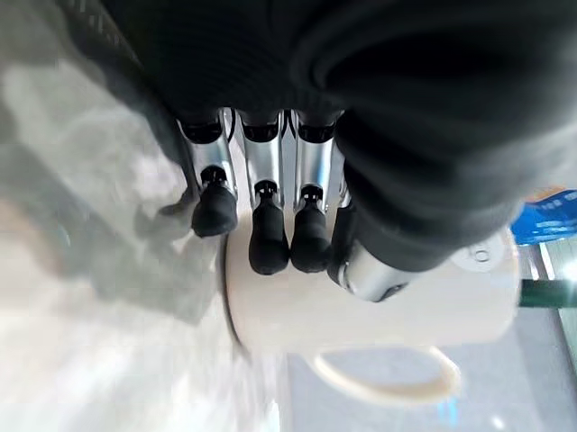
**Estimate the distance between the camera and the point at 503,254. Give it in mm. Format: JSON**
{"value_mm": 149}

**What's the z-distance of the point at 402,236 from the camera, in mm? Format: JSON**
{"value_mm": 79}

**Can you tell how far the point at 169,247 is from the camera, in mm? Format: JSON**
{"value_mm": 104}

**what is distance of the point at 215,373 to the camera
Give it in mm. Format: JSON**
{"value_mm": 133}

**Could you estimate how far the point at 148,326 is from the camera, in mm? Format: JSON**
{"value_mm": 85}

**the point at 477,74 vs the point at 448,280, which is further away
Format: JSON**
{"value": "point at 448,280"}

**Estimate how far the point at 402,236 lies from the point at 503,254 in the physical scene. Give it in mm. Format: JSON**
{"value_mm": 106}

